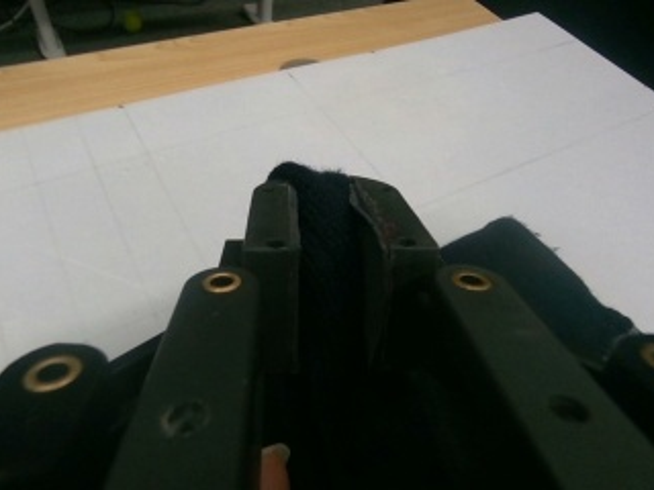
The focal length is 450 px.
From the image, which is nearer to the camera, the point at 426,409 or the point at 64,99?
the point at 426,409

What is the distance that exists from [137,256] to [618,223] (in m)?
0.29

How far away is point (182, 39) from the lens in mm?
366

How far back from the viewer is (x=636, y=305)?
0.25 m

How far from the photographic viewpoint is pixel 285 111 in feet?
0.99

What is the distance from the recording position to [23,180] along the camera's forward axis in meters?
0.23

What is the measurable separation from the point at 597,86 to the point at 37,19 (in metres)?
1.50

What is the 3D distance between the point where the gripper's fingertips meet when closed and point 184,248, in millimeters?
134

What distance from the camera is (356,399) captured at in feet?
0.32

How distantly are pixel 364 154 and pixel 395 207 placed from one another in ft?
0.64

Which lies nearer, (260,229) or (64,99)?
(260,229)

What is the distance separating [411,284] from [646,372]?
0.04m

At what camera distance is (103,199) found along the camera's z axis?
0.755 ft

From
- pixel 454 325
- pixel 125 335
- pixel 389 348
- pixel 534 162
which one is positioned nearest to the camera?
pixel 454 325

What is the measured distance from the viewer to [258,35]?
1.270 feet

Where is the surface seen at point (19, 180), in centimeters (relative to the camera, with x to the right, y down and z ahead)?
(-16.7, -3.5, 22.9)

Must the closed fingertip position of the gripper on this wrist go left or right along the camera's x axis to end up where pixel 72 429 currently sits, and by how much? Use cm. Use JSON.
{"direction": "left", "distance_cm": 2.7}

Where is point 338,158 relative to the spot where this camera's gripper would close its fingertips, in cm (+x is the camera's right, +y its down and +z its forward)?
(0.9, -5.0, 17.4)

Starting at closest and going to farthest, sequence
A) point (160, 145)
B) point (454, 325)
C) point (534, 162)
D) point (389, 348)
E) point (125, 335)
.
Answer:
1. point (454, 325)
2. point (389, 348)
3. point (125, 335)
4. point (160, 145)
5. point (534, 162)

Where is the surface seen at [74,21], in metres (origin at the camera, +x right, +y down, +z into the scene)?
(-0.876, -0.776, 1.473)

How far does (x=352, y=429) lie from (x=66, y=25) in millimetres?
1803

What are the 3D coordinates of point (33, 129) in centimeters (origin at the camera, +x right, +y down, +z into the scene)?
(-17.6, -6.9, 25.3)

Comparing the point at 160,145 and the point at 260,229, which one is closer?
the point at 260,229

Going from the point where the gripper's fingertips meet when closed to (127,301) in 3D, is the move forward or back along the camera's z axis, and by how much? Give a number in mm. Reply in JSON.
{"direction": "forward", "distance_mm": 91}

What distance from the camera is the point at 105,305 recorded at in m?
0.20

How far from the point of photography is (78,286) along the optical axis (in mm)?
198
